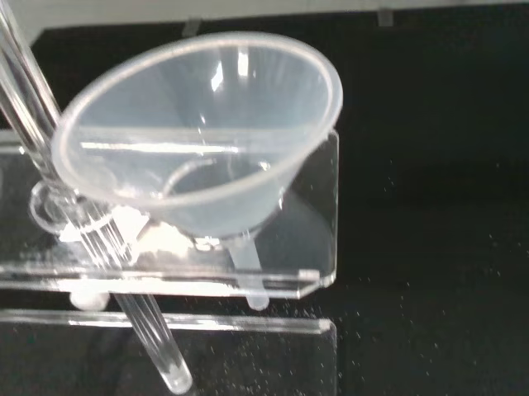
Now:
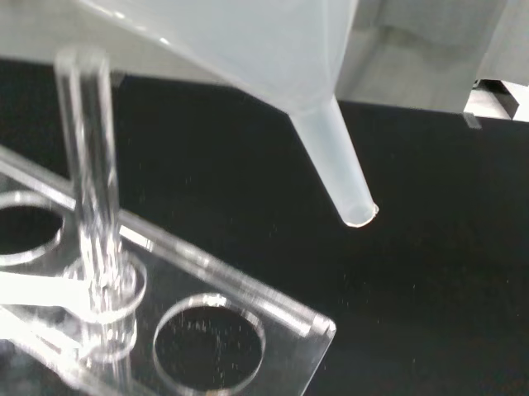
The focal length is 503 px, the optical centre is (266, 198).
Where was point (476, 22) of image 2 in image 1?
out of view
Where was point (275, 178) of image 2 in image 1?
[386, 120]
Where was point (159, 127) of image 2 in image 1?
hidden
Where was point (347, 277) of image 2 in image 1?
[496, 243]
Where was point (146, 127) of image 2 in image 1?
hidden
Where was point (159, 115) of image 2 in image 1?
hidden
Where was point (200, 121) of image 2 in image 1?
hidden
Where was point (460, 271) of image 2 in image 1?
out of view
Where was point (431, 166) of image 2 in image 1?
out of view
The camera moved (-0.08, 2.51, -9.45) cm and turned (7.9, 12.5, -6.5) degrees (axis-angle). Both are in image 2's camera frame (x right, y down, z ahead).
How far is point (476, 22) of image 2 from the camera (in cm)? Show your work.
Same point in image 1: out of view, so can't triangulate
Estimated depth ≈ 105.2 cm
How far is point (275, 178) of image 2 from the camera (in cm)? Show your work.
Same point in image 1: (386, 120)
Lens distortion: small
Without the rotation = (386, 120) rotated by (-7.9, -12.5, 6.5) degrees = (277, 199)
Disparity in y = 199 − 178 = 21 px
Pixels from centre = 199 − 198 = 1 px
Depth = (focal length × move down − pixels from centre × move ahead) / disparity = (503 × 2.51 − 1 × (-9.45)) / 21 = (1262.53 − (-9.45)) / 21 = 1271.98 / 21 = 60.6 cm
